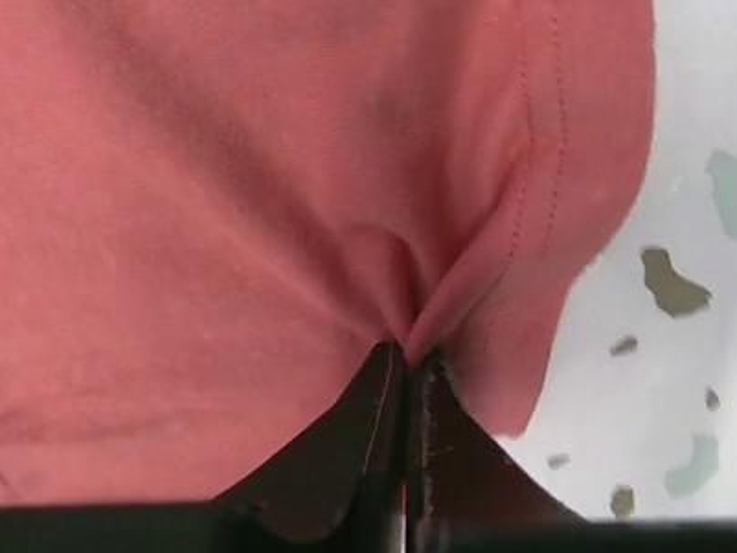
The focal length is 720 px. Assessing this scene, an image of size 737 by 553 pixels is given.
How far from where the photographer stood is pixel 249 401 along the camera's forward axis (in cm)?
16.1

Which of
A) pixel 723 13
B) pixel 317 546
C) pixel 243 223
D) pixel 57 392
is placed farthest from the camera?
pixel 57 392

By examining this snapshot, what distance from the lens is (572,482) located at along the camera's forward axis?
0.559 feet

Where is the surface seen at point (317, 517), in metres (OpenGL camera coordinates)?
(-0.005, -0.022, -0.069)

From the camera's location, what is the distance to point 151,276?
14.9 centimetres

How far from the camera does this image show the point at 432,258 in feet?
0.45

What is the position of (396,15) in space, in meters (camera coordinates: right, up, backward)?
(0.005, 0.045, -0.122)

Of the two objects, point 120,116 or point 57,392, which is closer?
point 120,116

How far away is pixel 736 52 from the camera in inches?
4.73

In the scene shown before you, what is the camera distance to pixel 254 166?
13.6cm

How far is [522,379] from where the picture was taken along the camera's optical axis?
0.505 ft

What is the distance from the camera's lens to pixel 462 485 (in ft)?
0.26

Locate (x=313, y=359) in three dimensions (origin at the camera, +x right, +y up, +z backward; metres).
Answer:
(-0.011, -0.017, -0.153)

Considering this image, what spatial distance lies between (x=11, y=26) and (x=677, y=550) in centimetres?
13.7

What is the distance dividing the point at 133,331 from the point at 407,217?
0.208 ft

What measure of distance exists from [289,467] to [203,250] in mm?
69

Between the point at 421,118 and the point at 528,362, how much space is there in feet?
0.19

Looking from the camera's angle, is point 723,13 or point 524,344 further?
point 524,344

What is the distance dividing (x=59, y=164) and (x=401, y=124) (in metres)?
0.07

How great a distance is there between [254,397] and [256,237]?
0.04m

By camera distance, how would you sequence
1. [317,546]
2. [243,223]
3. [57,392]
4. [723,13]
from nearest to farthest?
[317,546]
[723,13]
[243,223]
[57,392]

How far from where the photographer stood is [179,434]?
6.58 inches

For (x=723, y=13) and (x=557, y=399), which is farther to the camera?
(x=557, y=399)
